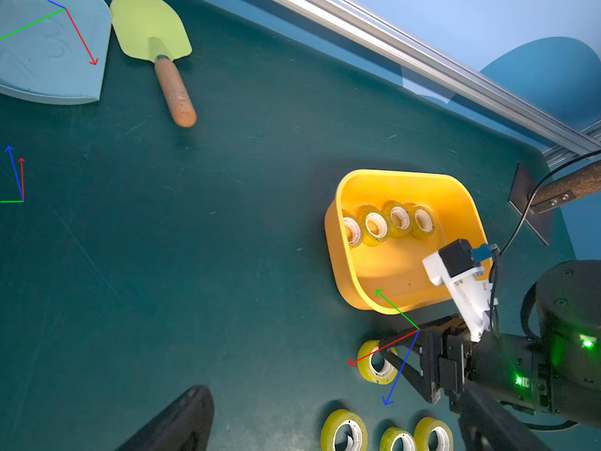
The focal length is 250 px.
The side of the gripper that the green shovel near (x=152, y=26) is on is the left.
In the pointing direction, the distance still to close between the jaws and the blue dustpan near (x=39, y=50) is 22.9 centimeters.
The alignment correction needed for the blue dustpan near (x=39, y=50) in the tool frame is 28.2 centimeters to the left and 13.1 centimeters up.
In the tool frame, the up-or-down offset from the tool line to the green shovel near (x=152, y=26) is 16.2 centimeters up.
